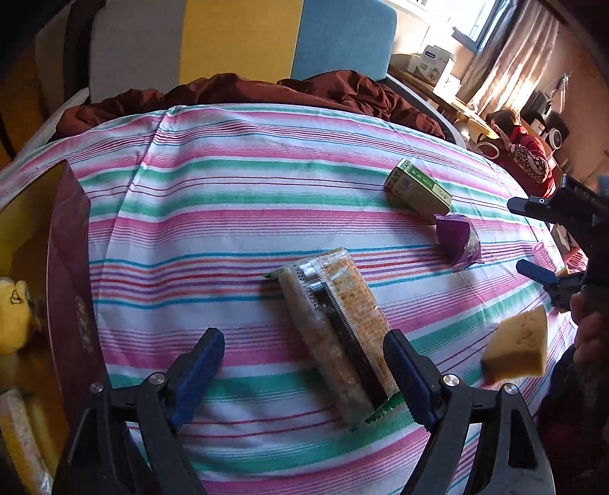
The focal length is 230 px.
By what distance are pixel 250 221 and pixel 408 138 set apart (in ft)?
1.042

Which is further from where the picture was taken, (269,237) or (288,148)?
(288,148)

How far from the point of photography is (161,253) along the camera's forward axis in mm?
143

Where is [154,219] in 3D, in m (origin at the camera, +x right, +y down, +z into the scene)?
(-0.119, -0.038, 0.158)

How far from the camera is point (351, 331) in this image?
0.119 metres

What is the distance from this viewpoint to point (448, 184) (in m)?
0.279

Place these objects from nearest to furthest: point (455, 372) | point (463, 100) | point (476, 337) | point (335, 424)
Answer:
point (335, 424) → point (455, 372) → point (476, 337) → point (463, 100)

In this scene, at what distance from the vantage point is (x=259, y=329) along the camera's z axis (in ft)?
0.425

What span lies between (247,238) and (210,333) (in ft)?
0.253

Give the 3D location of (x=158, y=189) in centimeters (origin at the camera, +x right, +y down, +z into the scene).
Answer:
(-12.9, -6.9, 17.2)

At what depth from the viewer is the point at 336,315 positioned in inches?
4.82

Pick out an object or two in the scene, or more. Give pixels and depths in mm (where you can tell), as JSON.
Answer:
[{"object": "purple snack wrapper", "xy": [456, 239], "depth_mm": 187}, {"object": "long cracker packet", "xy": [335, 335], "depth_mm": 117}, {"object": "dark red box", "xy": [72, 274]}, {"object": "yellow sponge wedge", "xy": [517, 350]}, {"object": "striped tablecloth", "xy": [266, 182], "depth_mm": 190}]

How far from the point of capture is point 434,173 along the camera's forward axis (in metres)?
0.281

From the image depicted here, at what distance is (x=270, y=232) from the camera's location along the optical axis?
16.5 cm

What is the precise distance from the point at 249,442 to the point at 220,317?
73mm

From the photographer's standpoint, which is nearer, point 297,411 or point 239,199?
point 297,411

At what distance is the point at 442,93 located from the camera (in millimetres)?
737

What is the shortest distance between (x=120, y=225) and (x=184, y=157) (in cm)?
9.5
